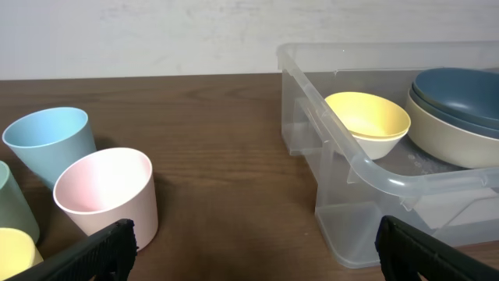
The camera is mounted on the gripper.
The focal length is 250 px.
Of the pink cup and the container at 439,195, the manipulator's fingertips sit nearer to the container.
